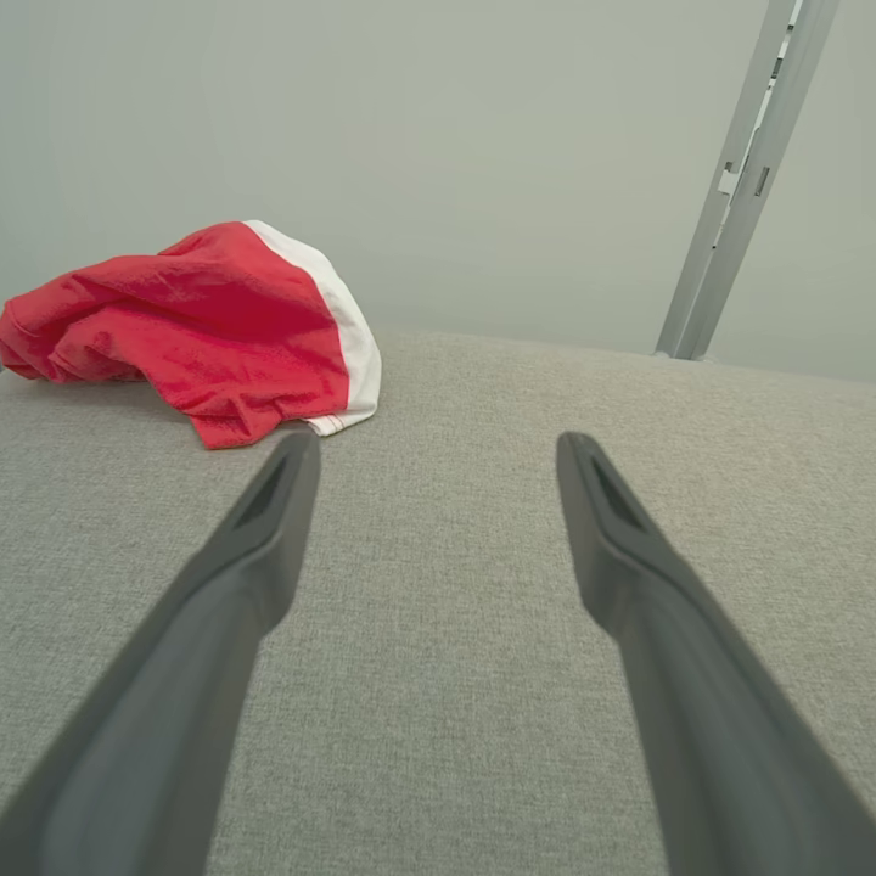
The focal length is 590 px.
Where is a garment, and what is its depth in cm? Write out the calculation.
Pixel: (220, 318)
Edges: (3, 361), (363, 318)
Apparent size = sqrt((363 - 3)^2 + (361 - 318)^2) = 363 px
Actual size: about 22.6 cm
Depth = focal length * actual size / apparent size = 590 * 22.6 / 363 = 36.7 cm
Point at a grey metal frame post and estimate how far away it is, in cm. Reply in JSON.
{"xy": [713, 263], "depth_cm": 79.4}
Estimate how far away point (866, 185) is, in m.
0.731
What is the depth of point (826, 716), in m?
0.230
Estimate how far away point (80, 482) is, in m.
0.302
